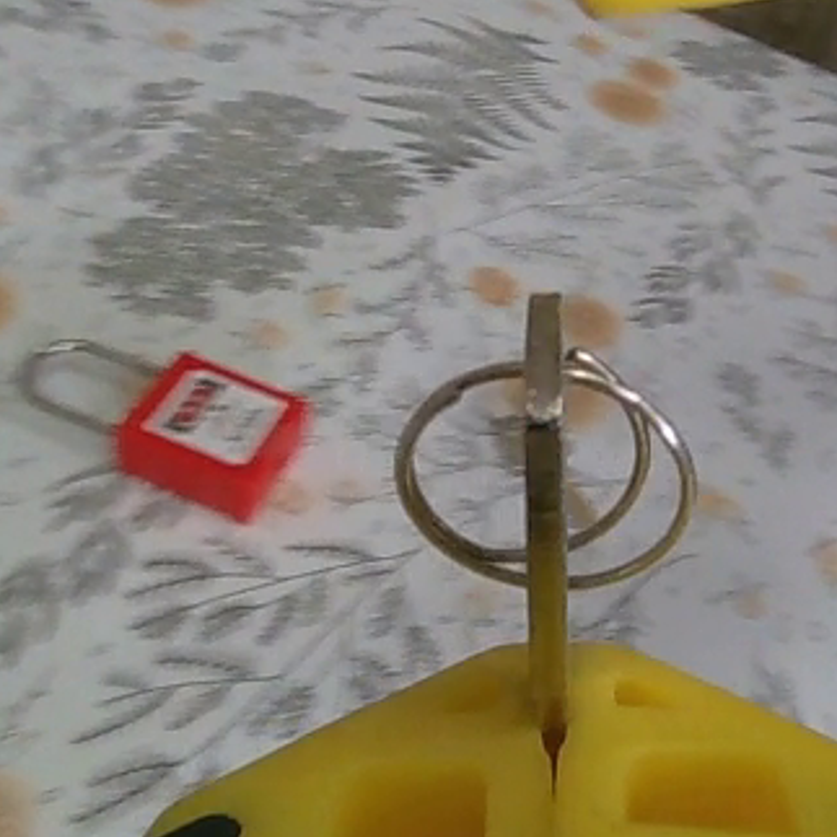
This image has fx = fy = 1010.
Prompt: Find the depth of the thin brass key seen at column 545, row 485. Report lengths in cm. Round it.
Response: ~7 centimetres

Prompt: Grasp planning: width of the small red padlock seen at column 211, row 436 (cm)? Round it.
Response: ~4 centimetres

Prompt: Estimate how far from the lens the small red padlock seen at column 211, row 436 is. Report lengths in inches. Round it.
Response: ~12 inches

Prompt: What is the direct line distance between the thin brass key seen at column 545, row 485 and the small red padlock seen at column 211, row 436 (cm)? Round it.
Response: ~25 centimetres

